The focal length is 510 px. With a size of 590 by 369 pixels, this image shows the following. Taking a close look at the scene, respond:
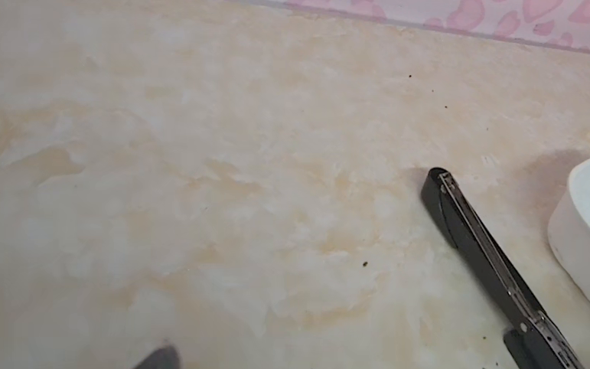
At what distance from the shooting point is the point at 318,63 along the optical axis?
551 mm

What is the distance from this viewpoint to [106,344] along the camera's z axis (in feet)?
1.151

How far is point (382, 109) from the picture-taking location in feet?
1.732

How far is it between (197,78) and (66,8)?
0.133 meters

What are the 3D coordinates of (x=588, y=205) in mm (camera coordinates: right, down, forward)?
(310, 26, 505)

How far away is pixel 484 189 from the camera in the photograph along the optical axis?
0.489 meters

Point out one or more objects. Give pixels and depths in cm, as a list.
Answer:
- stapler (504, 262): 40.6 cm

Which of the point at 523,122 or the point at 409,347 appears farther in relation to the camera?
the point at 523,122

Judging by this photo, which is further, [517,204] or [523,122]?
[523,122]

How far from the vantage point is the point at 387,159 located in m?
0.485

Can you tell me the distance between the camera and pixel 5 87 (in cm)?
44.8

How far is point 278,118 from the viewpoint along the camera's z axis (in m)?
0.489

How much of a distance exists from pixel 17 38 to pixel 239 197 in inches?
8.92

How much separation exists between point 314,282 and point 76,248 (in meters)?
0.152

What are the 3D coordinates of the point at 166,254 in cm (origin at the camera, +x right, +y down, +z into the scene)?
(-8.0, 4.0, 39.0)

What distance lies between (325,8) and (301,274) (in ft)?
1.197

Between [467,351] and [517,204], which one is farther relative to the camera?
[517,204]

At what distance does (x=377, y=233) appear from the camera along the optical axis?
1.423 feet
